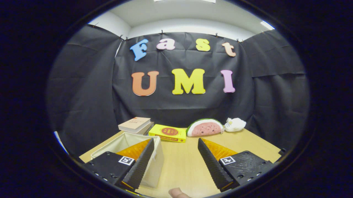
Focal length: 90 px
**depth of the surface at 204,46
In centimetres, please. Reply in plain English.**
The depth is 88.8 centimeters.

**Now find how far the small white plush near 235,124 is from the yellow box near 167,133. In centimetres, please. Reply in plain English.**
Looks like 53.4 centimeters.

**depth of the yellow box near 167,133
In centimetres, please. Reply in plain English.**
Roughly 59.2 centimeters from the viewpoint.

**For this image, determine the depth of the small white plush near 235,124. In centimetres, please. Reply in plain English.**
58.5 centimeters, roughly.

